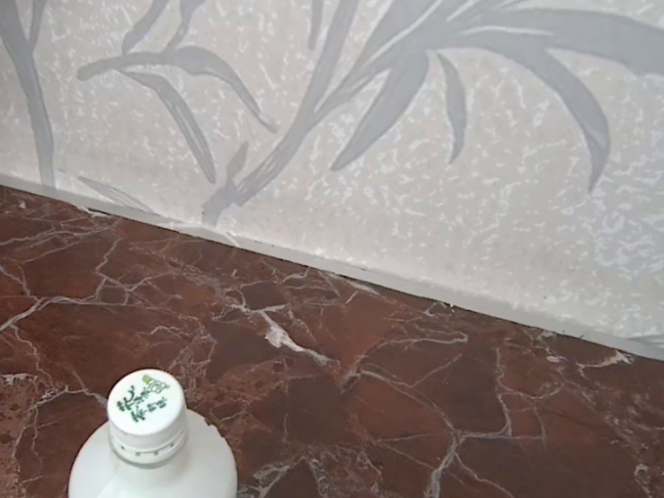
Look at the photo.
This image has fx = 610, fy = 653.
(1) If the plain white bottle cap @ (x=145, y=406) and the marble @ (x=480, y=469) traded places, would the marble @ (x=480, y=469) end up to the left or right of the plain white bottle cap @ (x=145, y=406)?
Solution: Left.
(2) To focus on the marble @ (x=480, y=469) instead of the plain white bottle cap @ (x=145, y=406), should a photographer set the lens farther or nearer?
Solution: Farther.
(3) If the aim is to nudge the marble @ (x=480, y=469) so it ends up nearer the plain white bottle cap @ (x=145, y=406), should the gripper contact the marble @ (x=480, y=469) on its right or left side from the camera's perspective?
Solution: Right.
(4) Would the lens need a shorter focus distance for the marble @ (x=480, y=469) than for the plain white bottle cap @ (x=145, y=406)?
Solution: No.
